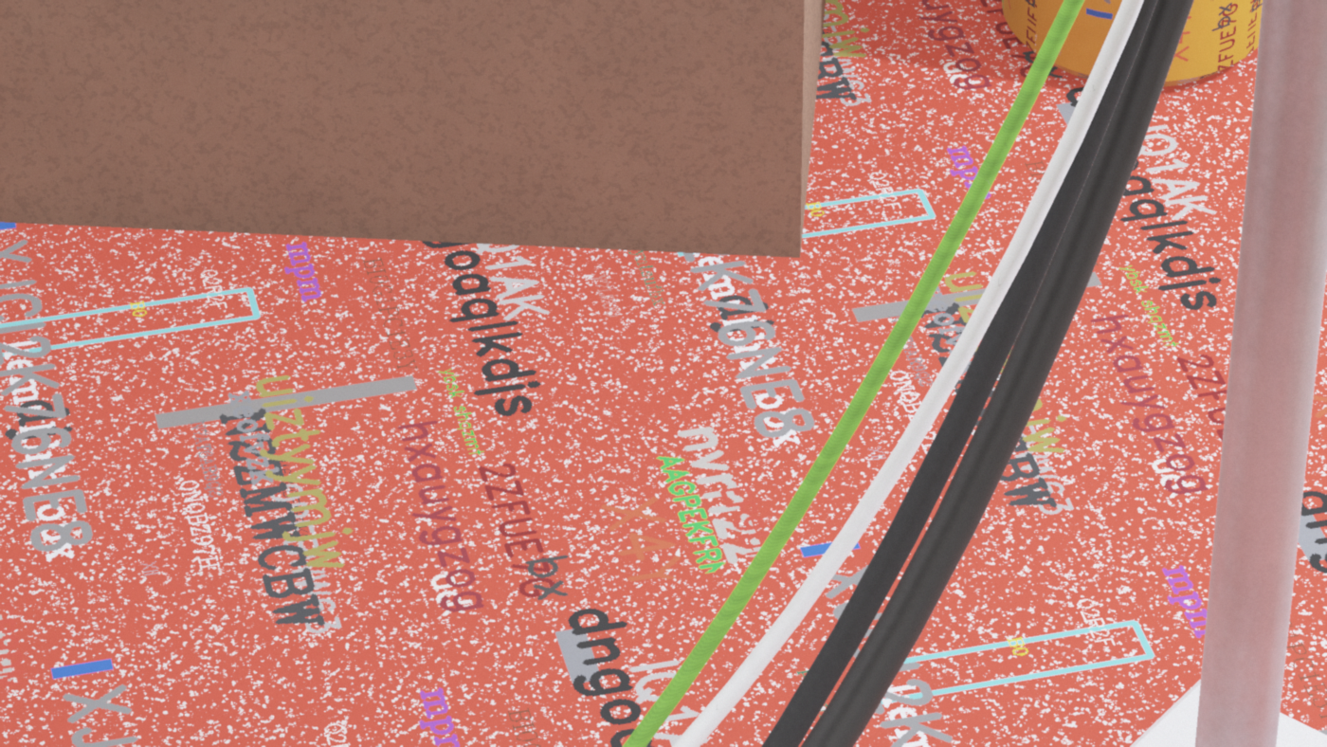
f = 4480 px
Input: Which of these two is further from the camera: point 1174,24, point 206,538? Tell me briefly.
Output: I'd go with point 206,538.
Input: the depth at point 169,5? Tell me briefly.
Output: It's about 46.6 inches away.
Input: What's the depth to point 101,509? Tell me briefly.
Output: The depth is 44.6 inches.
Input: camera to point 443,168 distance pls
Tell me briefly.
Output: About 47.6 inches.
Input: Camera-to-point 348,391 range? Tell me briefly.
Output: I'd say 46.1 inches.
